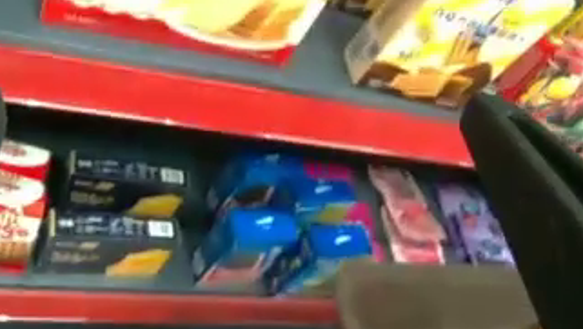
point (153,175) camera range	75.5cm.
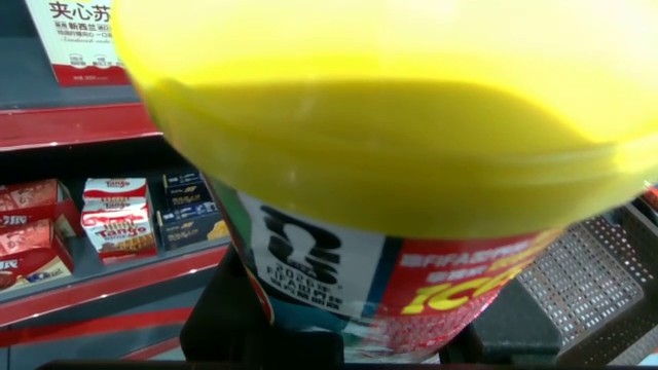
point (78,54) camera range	35.4cm.
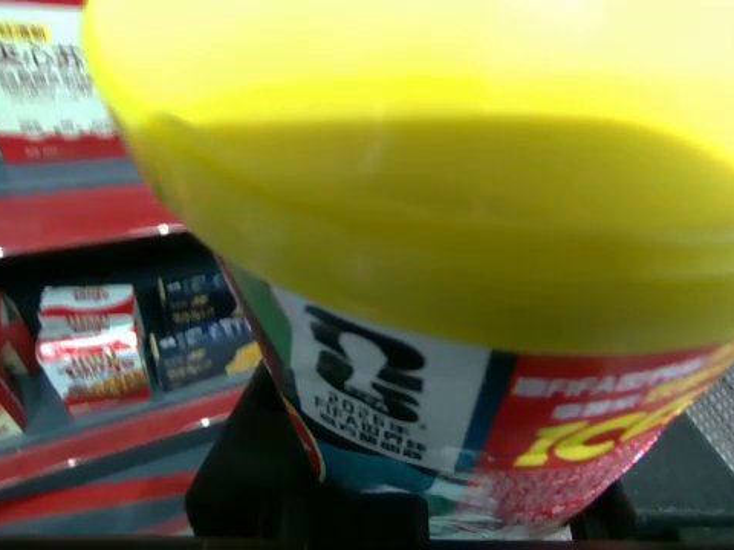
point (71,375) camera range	61.9cm.
